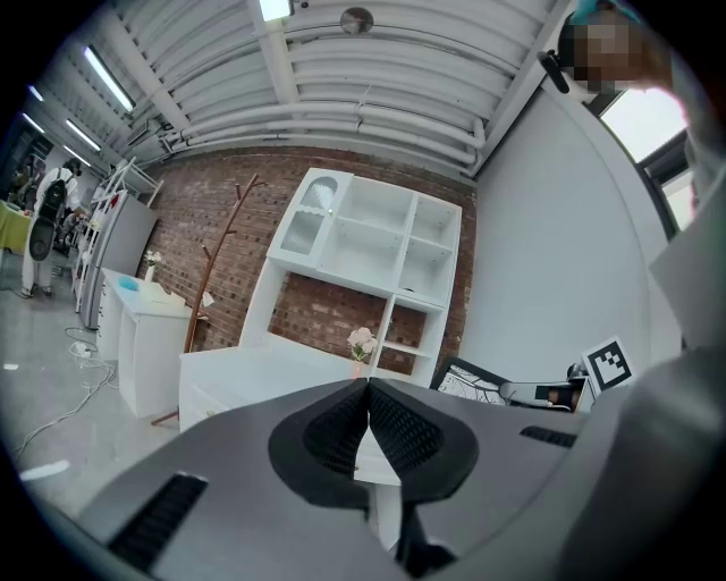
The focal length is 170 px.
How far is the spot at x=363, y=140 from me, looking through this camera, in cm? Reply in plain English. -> The z-distance from the camera to the spot at x=363, y=140 is 125.6 cm.
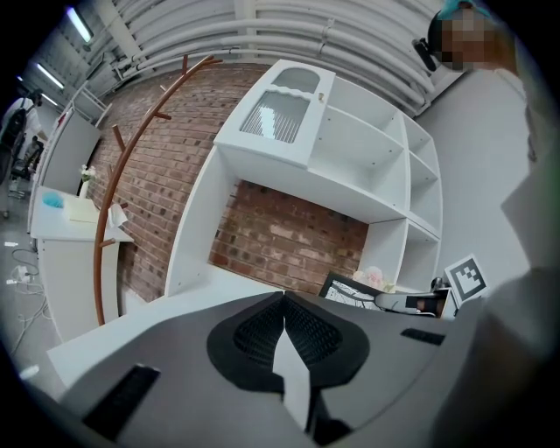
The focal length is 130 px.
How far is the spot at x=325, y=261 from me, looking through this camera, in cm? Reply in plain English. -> The z-distance from the camera to the spot at x=325, y=261 is 66.4 cm.
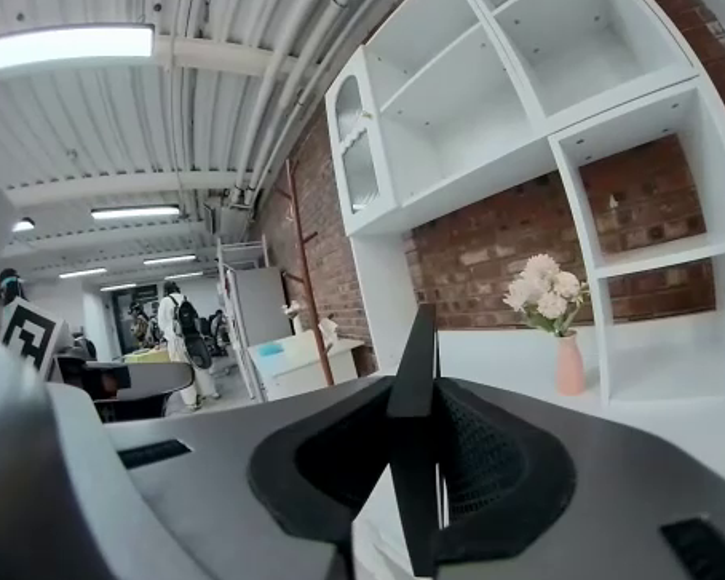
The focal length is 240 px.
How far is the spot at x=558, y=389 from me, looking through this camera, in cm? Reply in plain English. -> The z-distance from the camera to the spot at x=558, y=389 is 39.9 cm.
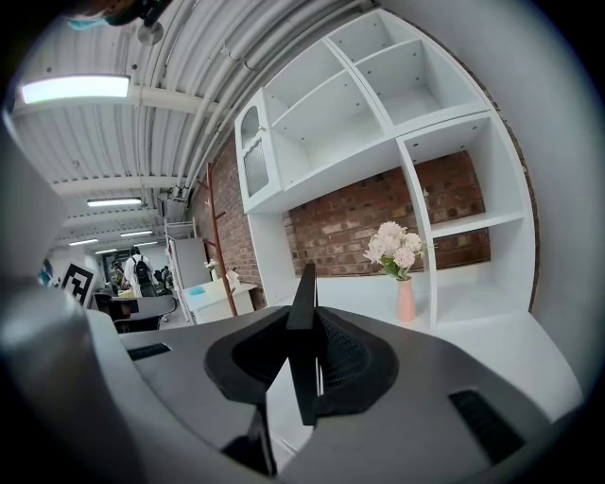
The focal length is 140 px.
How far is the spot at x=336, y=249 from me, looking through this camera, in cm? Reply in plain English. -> The z-distance from the camera to the spot at x=336, y=249 is 78.4 cm.
